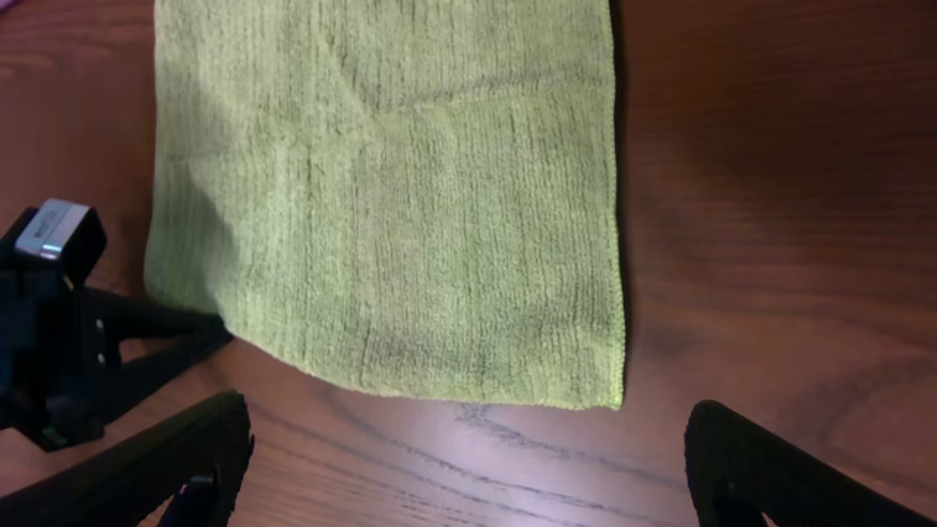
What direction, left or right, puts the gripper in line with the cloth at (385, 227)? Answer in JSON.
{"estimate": "left"}
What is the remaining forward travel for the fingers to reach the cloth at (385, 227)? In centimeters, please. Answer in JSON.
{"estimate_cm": 17.2}
